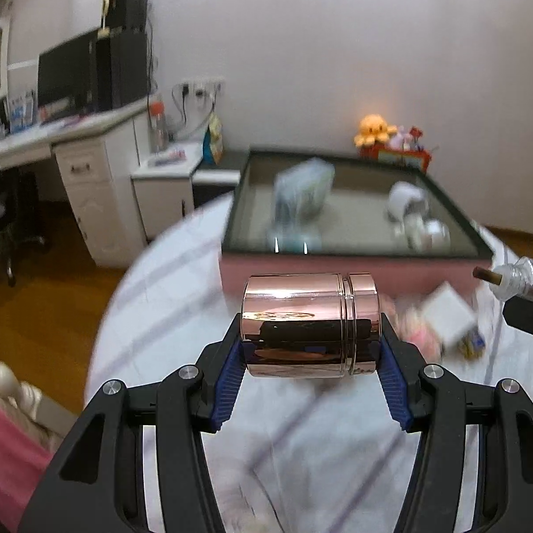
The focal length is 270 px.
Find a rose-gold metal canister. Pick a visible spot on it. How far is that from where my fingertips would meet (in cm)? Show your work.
Where the fingertips would meet: at (307, 320), depth ~ 13.1 cm
Rose-gold metal canister: at (308, 324), depth ~ 9.4 cm
Ahead = object depth - fingertip depth = 9.4 - 13.1 = -3.7 cm
Right of the fingertips ~ 0.0 cm
Down from the fingertips ~ -0.8 cm
Distance = sqrt(ahead**2 + right**2 + down**2) = sqrt((-3.7)**2 + 0.0**2 + (-0.8)**2) = 3.8 cm
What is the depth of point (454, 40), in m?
0.985
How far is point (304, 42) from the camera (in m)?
1.026
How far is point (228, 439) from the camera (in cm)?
14.1
